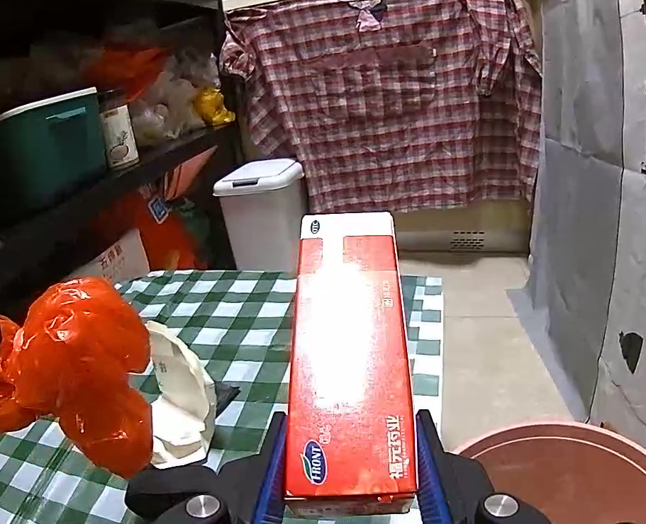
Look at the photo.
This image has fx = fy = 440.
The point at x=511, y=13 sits 893 mm from the camera.
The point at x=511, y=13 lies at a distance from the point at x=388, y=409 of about 1130 mm.
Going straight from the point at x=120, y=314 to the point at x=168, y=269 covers 786 mm.
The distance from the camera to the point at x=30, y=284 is 602 mm.
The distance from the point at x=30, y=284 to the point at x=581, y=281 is 947 mm.
